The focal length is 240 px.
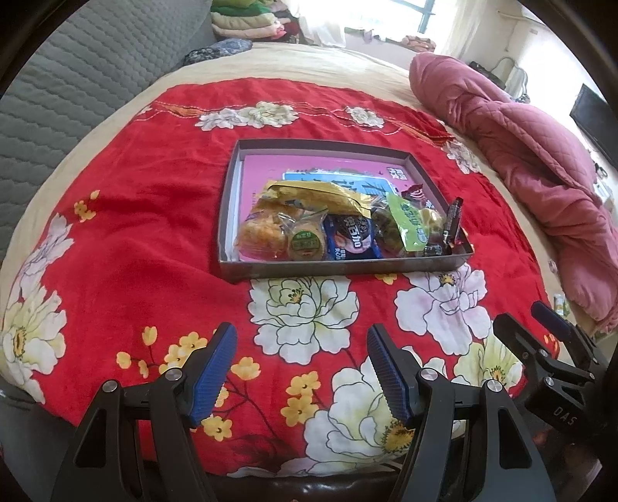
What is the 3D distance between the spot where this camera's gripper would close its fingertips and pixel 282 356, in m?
0.076

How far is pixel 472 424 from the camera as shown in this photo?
5.6 centimetres

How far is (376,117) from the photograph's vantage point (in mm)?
473

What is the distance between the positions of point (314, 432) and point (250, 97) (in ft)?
2.035

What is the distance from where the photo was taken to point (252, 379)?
17.2cm

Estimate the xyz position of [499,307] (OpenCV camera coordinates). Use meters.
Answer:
(0.262, 0.057, 0.237)

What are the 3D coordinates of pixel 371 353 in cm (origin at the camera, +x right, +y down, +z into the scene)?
(3.2, 4.3, 10.6)

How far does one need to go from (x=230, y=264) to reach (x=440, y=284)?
0.238 m

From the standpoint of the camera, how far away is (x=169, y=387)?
64mm

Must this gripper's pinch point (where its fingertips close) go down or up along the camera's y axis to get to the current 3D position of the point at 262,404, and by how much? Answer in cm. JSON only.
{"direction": "down", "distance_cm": 7.3}

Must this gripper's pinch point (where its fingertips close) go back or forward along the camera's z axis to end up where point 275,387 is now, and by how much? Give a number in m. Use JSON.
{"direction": "forward", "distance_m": 0.041}

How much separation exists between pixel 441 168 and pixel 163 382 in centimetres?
52.9

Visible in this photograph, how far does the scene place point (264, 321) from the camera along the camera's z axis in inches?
8.11

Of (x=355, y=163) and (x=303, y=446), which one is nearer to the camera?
(x=303, y=446)

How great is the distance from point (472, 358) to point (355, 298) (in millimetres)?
155

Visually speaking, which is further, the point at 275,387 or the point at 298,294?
the point at 298,294

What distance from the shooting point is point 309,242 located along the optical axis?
212mm

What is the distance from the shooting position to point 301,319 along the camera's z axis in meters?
0.213

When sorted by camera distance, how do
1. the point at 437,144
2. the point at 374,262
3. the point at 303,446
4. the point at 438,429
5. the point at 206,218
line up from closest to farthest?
the point at 438,429 < the point at 303,446 < the point at 374,262 < the point at 206,218 < the point at 437,144

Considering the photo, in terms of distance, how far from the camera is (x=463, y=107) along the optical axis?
529 mm

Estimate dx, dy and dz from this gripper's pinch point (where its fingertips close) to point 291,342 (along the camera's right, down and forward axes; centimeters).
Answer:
(-1.1, 3.3, 6.9)

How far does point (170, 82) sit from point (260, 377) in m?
0.883

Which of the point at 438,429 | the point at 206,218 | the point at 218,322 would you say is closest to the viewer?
the point at 438,429

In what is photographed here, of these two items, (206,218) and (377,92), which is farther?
(377,92)

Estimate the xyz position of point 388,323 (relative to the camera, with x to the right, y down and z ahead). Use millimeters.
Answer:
(84, 58, 222)

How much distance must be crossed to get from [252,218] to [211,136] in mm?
243

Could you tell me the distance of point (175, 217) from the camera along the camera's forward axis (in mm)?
255
